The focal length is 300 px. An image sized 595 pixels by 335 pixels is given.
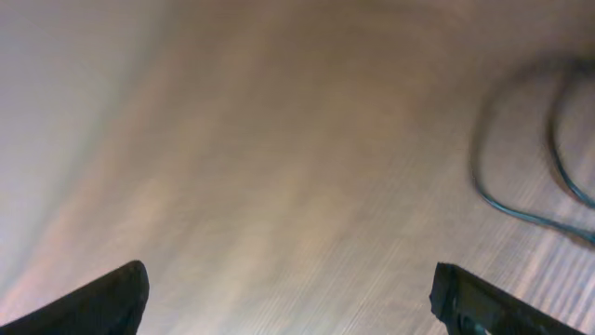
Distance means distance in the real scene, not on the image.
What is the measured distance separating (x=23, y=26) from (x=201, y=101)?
0.22 meters

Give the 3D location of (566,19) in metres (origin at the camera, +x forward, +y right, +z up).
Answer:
(0.222, 0.202, 0.109)

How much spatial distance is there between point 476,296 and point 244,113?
0.29 metres

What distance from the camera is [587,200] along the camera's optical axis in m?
0.19

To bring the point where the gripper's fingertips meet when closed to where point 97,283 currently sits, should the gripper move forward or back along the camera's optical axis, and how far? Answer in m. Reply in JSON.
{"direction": "back", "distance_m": 0.021}

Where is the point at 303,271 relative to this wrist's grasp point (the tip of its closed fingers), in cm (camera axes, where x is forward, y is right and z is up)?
(15.8, 0.8, -5.3)

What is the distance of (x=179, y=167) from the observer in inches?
13.84

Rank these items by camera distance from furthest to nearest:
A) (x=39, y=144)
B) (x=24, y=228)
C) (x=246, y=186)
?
(x=24, y=228) → (x=39, y=144) → (x=246, y=186)

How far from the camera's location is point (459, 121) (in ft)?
0.77

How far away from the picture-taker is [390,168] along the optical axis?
0.25 meters

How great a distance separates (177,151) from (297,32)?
0.20 metres

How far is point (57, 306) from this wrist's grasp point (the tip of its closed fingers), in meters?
0.06

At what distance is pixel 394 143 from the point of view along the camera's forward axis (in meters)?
0.25

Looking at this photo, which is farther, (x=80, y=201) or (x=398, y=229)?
(x=80, y=201)

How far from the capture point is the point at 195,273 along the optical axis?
0.980 ft

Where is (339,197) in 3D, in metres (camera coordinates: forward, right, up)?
(0.258, 0.039, -0.027)

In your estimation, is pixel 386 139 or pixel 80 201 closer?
pixel 386 139

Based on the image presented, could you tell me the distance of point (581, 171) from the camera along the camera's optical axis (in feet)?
0.64

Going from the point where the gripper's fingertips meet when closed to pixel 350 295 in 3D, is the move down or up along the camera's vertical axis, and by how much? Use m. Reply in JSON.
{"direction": "down", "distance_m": 0.065}

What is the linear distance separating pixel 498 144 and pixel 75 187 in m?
0.51

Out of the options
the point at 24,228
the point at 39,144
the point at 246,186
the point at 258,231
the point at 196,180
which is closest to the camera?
the point at 258,231

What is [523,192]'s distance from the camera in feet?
0.67

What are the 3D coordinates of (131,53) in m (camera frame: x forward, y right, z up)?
(0.449, -0.245, 0.169)

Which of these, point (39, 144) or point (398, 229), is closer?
point (398, 229)

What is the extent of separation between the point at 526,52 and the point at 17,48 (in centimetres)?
52.3

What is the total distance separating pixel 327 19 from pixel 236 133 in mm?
157

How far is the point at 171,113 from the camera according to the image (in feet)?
1.27
